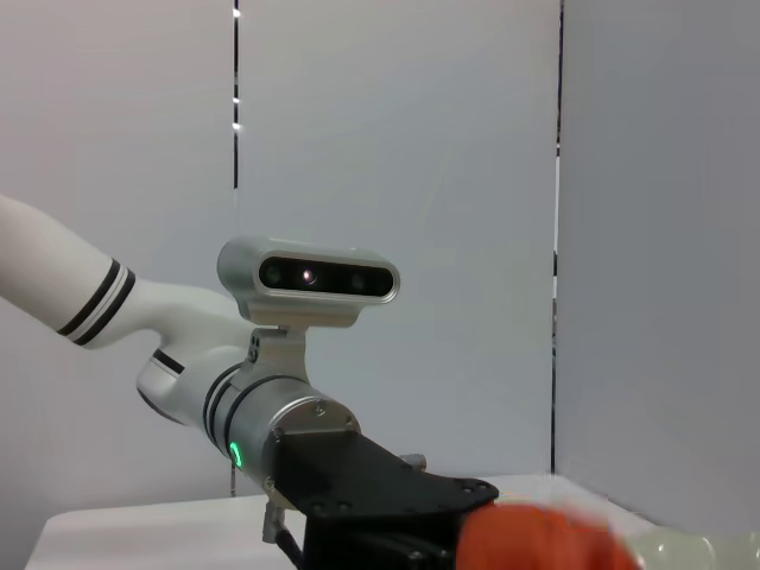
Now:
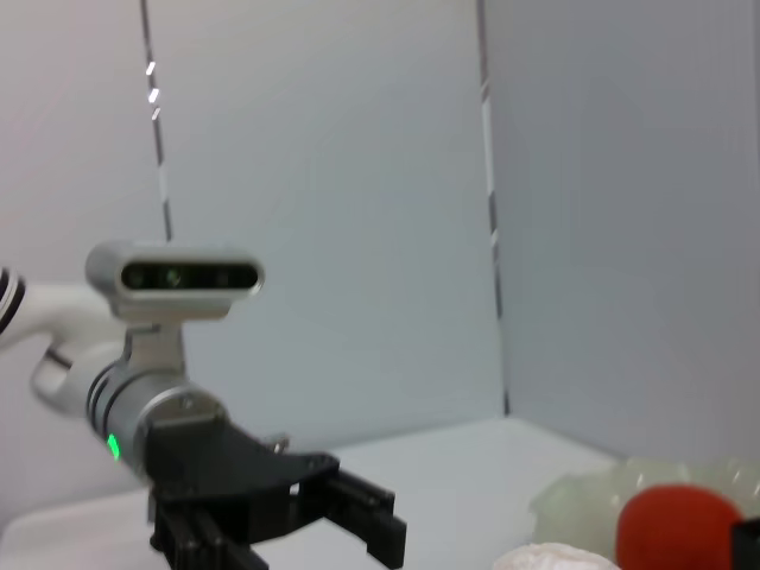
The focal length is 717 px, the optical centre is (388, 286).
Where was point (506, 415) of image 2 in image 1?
[552, 473]
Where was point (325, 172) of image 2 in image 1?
[393, 210]
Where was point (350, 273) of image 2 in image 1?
[407, 312]
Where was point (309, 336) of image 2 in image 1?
[359, 370]
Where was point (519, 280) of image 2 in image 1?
[577, 338]
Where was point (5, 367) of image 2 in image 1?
[63, 368]
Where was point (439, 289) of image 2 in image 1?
[494, 337]
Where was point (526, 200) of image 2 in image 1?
[593, 257]
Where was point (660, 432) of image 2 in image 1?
[716, 513]
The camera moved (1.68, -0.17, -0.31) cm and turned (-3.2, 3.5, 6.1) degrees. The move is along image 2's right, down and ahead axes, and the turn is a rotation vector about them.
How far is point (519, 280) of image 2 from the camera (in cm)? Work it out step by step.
Same point in image 1: (577, 338)
Lens distortion: small
Corrected for the turn = (577, 338) rotated by (3.2, -3.5, -6.1) degrees = (533, 280)
Shift in x = 533 − 519 = 14 px
Pixels from centre = 533 − 388 = 145 px
Depth = (focal length × move right − pixels from centre × move ahead) ÷ shift = (717 × 1.68 − 145 × (-0.31)) ÷ 14 = (1204.56 − (-44.95)) ÷ 14 = 1249.51 ÷ 14 = 89.3 cm
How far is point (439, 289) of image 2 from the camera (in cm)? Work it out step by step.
Same point in image 1: (494, 337)
Lens distortion: small
Corrected for the turn = (494, 337) rotated by (3.2, -3.5, -6.1) degrees = (452, 288)
Shift in x = 452 − 439 = 13 px
Pixels from centre = 452 − 388 = 64 px
Depth = (focal length × move right − pixels from centre × move ahead) ÷ shift = (717 × 1.68 − 64 × (-0.31)) ÷ 13 = (1204.56 − (-19.84)) ÷ 13 = 1224.4 ÷ 13 = 94.2 cm
